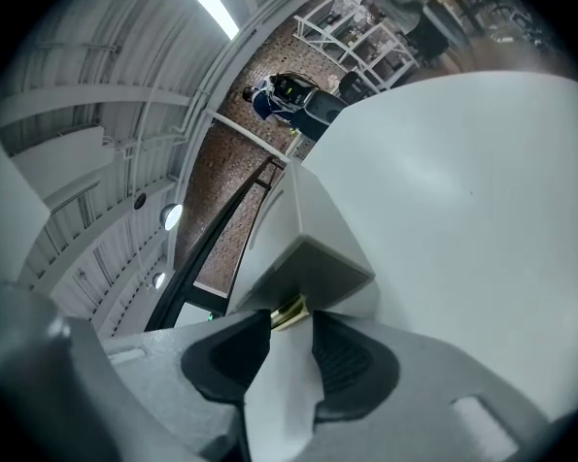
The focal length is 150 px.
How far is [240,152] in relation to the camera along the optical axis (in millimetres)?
2558

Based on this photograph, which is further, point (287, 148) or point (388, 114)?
point (287, 148)

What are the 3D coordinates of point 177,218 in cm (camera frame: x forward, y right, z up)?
(213.5, -188.4, 21.9)

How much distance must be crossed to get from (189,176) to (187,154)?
18.30 inches

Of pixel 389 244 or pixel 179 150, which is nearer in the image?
pixel 389 244

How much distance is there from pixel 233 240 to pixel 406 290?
12.736 ft

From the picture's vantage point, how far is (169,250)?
3.536m

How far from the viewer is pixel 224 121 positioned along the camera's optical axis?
2127 mm

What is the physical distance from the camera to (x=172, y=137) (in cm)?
182.9

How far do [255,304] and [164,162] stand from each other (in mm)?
3579

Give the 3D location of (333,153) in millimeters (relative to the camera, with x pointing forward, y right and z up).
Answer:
(272, 90, 157)

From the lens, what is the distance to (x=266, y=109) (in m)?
1.117

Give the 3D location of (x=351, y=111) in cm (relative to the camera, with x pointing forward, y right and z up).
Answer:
(30.7, 16.1, 31.7)

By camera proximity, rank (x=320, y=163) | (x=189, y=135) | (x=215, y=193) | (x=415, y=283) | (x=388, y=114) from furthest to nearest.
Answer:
(x=215, y=193) > (x=189, y=135) > (x=320, y=163) > (x=388, y=114) > (x=415, y=283)

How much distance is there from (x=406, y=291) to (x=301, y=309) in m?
0.066

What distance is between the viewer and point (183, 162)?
2.414 meters

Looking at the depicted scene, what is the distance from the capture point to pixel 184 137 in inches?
79.48

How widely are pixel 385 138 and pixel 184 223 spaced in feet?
13.866

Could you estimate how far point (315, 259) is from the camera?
7.9cm

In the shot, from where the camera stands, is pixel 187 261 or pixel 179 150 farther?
pixel 179 150

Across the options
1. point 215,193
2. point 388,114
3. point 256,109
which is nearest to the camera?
point 388,114

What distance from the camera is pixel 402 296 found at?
0.065m

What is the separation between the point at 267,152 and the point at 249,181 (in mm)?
1614
